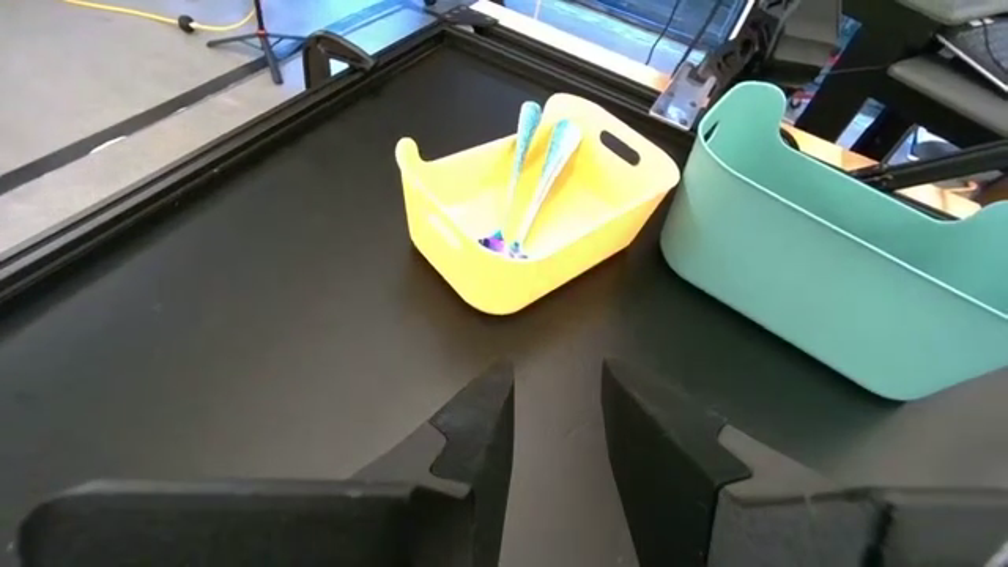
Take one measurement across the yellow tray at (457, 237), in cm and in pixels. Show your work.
True size ≈ 21.3 cm
Opposite edges: (412, 238), (675, 163)
Apparent size = √((675 - 412)² + (238 - 163)²) = 273 px
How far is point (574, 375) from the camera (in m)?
0.34
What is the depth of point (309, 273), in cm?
36.1
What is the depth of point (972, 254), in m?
0.42
